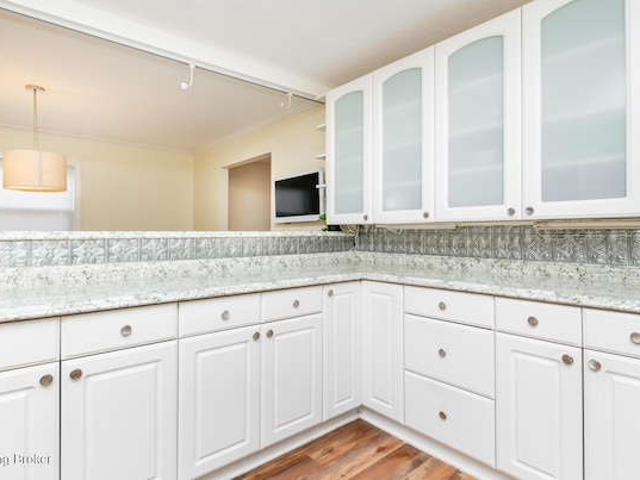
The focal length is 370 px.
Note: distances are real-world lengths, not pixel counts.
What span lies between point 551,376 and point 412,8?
5.70ft

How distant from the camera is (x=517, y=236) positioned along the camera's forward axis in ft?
6.45

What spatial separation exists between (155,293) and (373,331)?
1.16 metres

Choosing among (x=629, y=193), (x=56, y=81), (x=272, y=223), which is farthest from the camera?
(x=272, y=223)

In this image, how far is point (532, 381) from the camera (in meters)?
1.45

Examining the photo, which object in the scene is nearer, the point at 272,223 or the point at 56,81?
the point at 56,81

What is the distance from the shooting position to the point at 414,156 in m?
2.04

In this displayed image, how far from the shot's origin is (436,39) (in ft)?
7.03

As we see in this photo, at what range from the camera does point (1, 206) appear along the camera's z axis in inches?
163

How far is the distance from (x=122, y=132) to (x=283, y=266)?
3246mm

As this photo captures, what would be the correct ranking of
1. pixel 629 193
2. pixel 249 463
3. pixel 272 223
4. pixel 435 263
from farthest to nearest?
pixel 272 223 > pixel 435 263 > pixel 249 463 > pixel 629 193

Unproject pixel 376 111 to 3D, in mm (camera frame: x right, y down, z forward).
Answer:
(329, -761, 2213)

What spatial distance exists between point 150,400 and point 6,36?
2.34 meters

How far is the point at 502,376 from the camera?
154cm

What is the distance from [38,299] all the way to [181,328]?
0.48 meters

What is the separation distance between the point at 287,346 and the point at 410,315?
62cm

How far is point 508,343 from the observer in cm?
152

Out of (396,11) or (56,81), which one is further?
(56,81)

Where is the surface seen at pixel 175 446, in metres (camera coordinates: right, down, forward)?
(-0.55, 0.78, 1.41)

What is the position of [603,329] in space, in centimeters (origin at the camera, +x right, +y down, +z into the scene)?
(96, 30, 129)

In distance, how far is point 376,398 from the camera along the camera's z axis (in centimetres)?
202

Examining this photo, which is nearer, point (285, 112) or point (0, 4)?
point (0, 4)

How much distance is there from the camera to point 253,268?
85.6 inches
